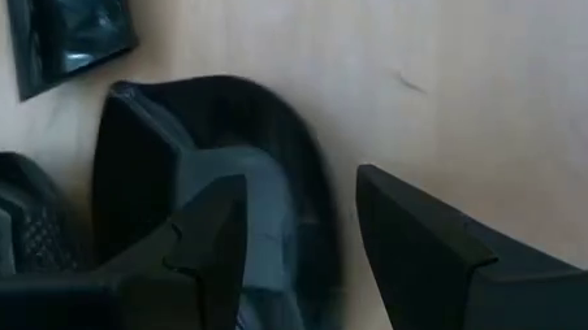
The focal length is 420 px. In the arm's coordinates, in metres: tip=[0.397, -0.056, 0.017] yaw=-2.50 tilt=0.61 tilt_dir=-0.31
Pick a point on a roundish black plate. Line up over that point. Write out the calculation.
Roundish black plate: pixel (268, 150)
Where the gripper would land: (318, 177)
Error right in the image: about -0.016 m
Error up in the image: about 0.009 m
Image right, in the arm's axes = (cos(yaw), sin(yaw)) = (cos(-2.50), sin(-2.50)) = (-0.801, -0.598)
Image up, in the arm's axes = (-sin(yaw), cos(yaw)) = (0.598, -0.801)
Move = error right * image right + error up * image up = -0.016 * (-0.801, -0.598) + 0.009 * (0.598, -0.801) = (0.018, 0.002) m
Target = tip + move = (0.397, -0.056) + (0.018, 0.002) = (0.415, -0.054) m
Distance to move = sqrt(0.018^2 + 0.002^2) = 0.018 m
Already lined up (within 0.02 m)? 0.018 < 0.02, so yes
